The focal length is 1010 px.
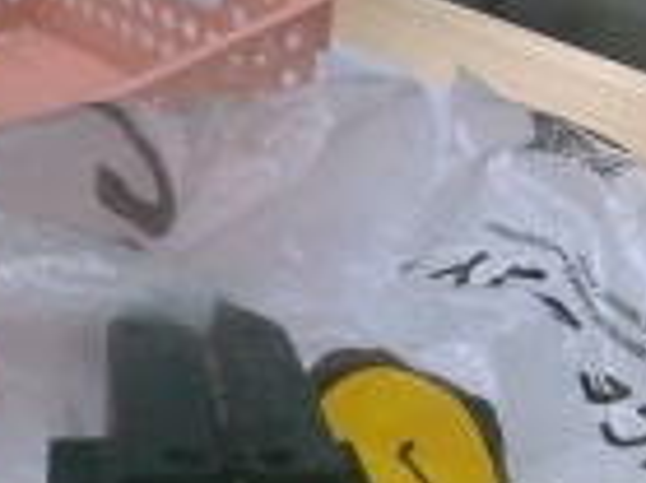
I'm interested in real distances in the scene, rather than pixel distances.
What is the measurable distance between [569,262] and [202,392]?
0.784 ft

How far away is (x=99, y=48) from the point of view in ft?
1.575

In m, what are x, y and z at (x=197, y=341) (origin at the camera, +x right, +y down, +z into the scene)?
(-0.014, 0.011, 0.113)

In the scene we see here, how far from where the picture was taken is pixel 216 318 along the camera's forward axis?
12.4 centimetres

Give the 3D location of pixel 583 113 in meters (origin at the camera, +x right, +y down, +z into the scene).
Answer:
(0.108, -0.054, 0.475)

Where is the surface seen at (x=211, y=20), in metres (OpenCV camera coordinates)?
(-0.047, -0.090, 0.420)

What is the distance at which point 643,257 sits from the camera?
0.309 meters

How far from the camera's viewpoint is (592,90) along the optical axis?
0.489m

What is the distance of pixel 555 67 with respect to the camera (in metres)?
0.504

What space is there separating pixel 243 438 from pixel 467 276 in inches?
9.64

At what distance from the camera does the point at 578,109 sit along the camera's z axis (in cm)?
47.9

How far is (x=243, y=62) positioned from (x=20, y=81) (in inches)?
6.47

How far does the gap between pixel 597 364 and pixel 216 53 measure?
150mm

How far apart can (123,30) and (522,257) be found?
0.230 m

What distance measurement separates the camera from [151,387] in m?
0.092

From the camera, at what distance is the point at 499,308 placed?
320mm

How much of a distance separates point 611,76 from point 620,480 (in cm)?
24.6

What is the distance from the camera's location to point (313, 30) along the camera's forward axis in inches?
14.54
